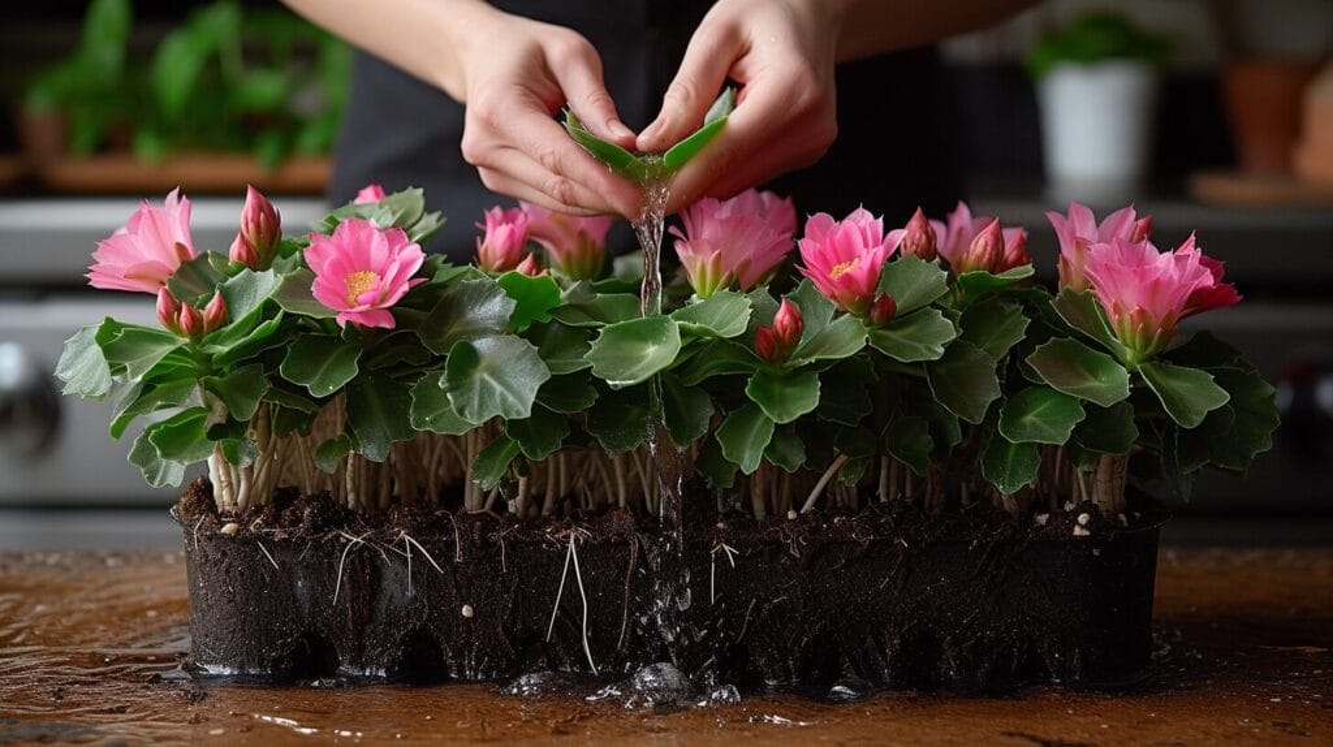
Exceeds 0.18 ft in width: the pink flower @ (1154, 289)? yes
Determine whether the white flower pot is narrower than 0.3 ft. no
